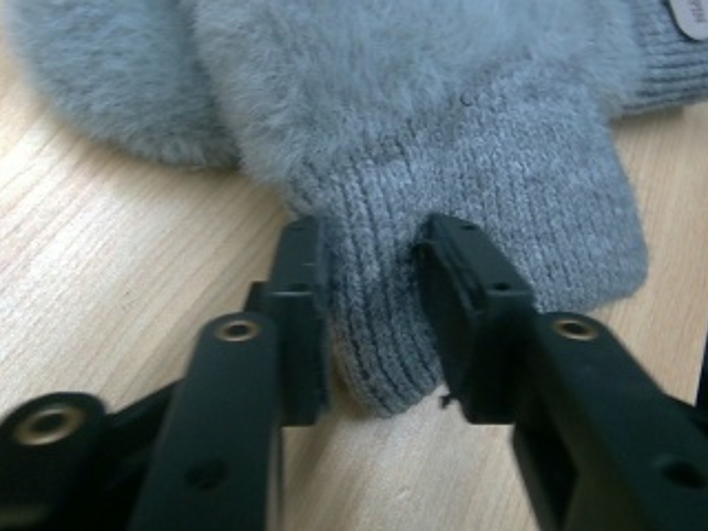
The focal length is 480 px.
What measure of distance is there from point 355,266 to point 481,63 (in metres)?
0.06

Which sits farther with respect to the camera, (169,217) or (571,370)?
(169,217)

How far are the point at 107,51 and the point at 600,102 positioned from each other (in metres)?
0.14

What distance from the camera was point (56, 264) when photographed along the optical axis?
0.11 metres

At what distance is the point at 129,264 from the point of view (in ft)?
0.38

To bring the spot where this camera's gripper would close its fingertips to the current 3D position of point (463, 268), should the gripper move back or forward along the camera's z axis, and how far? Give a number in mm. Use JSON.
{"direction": "back", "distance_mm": 26}

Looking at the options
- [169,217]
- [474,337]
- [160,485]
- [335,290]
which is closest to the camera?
[160,485]

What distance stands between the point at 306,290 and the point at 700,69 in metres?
0.16

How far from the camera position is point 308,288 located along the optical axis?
2.95 inches

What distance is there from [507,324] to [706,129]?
7.15 inches

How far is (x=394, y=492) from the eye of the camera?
11.4 cm

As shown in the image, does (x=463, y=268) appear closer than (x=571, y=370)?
No

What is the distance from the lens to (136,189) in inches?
4.81

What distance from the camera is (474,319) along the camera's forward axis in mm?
76

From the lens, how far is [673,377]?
0.15 metres

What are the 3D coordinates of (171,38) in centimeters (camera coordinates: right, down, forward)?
(-4.6, -5.7, 11.9)

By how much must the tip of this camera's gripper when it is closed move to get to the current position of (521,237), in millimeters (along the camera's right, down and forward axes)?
(33, -9, 6)

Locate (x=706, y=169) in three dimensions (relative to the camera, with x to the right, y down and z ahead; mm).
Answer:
(137, -37, 187)

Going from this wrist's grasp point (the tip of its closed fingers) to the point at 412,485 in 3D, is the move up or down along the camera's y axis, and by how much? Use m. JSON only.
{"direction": "down", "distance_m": 0.051}

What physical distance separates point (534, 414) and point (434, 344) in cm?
3.5

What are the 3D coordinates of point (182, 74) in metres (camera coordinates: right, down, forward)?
(-0.043, -0.048, 0.119)

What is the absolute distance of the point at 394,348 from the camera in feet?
0.34

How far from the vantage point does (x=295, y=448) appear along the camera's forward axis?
11.2 centimetres

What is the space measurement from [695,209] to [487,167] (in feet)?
0.36

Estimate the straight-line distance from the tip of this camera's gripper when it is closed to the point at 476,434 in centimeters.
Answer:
5.0

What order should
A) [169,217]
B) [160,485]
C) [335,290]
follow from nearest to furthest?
1. [160,485]
2. [335,290]
3. [169,217]

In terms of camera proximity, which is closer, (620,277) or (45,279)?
(45,279)
